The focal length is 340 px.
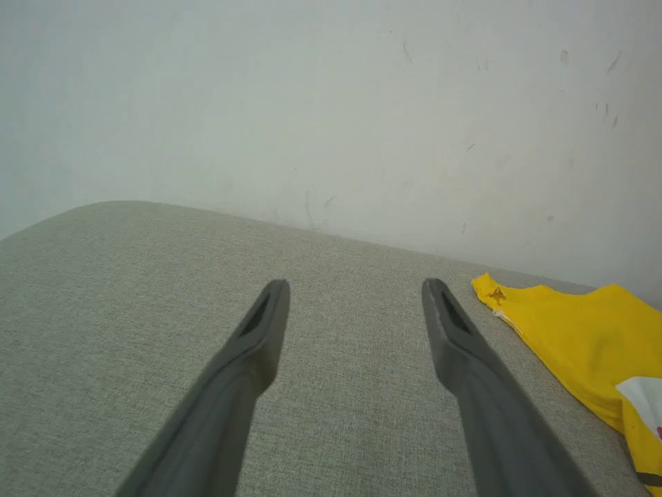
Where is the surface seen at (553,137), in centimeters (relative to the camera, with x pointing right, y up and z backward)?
(31.2, 15.6, -44.7)

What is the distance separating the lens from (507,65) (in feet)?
1.38

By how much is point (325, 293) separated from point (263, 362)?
0.24 meters

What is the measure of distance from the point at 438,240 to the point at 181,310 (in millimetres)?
414

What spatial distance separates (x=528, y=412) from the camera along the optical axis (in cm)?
6.0

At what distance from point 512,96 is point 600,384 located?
373mm

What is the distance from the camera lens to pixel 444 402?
225mm

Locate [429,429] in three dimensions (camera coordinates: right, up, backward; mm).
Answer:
(61, -112, -209)

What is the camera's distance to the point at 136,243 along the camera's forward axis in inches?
15.00

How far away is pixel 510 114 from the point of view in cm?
44.7

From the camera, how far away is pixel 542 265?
0.54 m

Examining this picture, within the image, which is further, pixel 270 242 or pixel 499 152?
pixel 499 152

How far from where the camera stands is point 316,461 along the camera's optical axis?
192 mm

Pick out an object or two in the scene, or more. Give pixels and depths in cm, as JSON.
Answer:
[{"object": "garment", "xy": [584, 331], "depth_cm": 28.1}, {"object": "pale wall", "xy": [343, 103], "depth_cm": 49.6}]

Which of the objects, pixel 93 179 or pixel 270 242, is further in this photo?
pixel 93 179

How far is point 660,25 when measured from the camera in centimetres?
35.4

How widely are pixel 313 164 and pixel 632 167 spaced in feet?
1.55

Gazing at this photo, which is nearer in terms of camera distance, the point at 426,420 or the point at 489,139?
the point at 426,420
